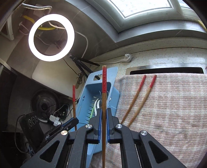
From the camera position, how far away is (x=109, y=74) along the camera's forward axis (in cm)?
28.7

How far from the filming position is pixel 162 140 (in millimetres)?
132

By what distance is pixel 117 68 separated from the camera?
0.269 m

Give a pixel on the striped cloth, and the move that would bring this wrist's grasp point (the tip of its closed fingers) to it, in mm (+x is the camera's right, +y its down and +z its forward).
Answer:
(168,110), offset (168, 17, 26)

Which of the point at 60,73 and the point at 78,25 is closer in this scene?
the point at 78,25

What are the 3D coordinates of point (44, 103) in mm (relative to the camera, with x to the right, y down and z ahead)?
(-507, 116, 541)

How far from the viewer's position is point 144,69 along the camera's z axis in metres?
0.285

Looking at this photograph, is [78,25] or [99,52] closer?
[78,25]

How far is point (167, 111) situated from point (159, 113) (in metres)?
0.026

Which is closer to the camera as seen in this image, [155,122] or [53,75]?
[155,122]

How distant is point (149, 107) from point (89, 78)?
0.288m

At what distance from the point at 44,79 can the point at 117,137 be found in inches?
19.88

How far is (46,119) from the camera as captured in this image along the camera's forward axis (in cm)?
54.0

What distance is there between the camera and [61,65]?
45.5 cm

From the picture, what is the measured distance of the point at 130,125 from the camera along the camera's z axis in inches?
8.34

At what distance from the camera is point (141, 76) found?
0.250 metres

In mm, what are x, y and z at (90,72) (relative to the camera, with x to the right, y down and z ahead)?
(-72, -94, 429)

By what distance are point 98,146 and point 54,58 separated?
1.460 ft
